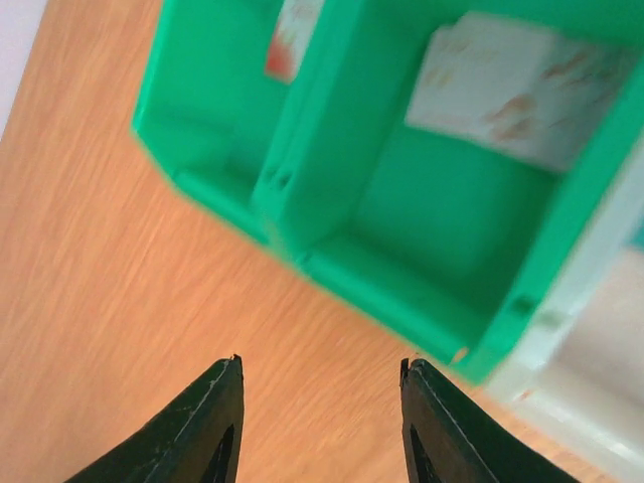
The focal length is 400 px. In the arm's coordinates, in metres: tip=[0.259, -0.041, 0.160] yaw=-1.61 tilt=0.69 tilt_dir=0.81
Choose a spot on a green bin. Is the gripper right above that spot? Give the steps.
Green bin: at (332, 161)
Going straight down, the gripper lands at: (460, 296)
Offset right in the image: about -0.051 m
Offset up in the image: about 0.071 m
Image right, in the arm's axes = (cos(yaw), sin(yaw)) = (cos(-1.61), sin(-1.61)) = (-0.039, -0.999)
Image up, in the arm's axes = (-sin(yaw), cos(yaw)) = (0.999, -0.039)
Move = offset right * image right + offset up * image up = -0.051 * (-0.039, -0.999) + 0.071 * (0.999, -0.039) = (0.073, 0.048) m
New position = tip + move = (0.259, -0.041) + (0.073, 0.048) = (0.332, 0.007) m
Distance to move = sqrt(0.073^2 + 0.048^2) = 0.087 m
Lined up (within 0.02 m)? 0.087 >= 0.02, so no
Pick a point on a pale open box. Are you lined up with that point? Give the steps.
Pale open box: at (594, 372)
Going straight down, the gripper lands at: (460, 296)
Offset right in the image: about 0.062 m
Offset up in the image: about -0.033 m
Image right, in the arm's axes = (cos(yaw), sin(yaw)) = (cos(-1.61), sin(-1.61)) = (-0.039, -0.999)
Image up, in the arm's axes = (-sin(yaw), cos(yaw)) = (0.999, -0.039)
Move = offset right * image right + offset up * image up = 0.062 * (-0.039, -0.999) + (-0.033) * (0.999, -0.039) = (-0.035, -0.061) m
New position = tip + move = (0.259, -0.041) + (-0.035, -0.061) = (0.224, -0.102) m
Distance to move = sqrt((-0.035)^2 + (-0.061)^2) = 0.070 m
Lined up (within 0.02 m)? 0.070 >= 0.02, so no
